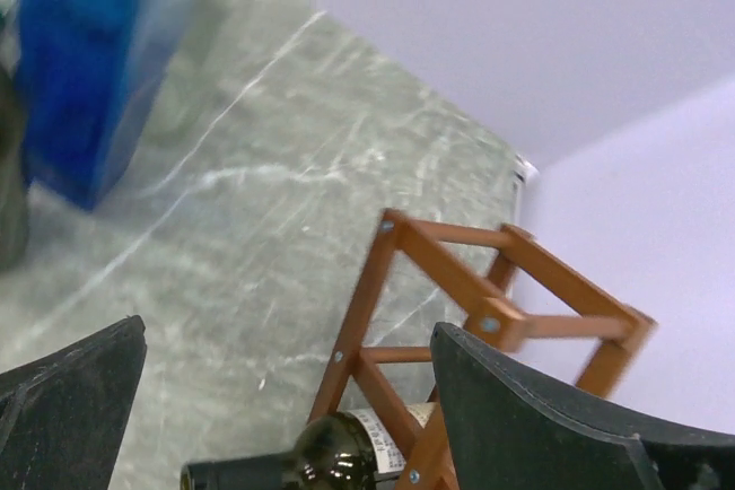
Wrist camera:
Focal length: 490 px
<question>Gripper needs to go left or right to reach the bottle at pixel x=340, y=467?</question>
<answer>right</answer>
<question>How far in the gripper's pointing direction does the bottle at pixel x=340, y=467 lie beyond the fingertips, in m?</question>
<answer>approx. 0.025 metres</answer>
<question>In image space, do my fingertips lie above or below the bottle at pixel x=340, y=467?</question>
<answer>above</answer>
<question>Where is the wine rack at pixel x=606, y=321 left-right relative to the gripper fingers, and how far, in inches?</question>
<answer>7.1 inches right</answer>
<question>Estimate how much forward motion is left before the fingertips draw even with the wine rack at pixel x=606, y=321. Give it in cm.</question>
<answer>approx. 7.8 centimetres</answer>
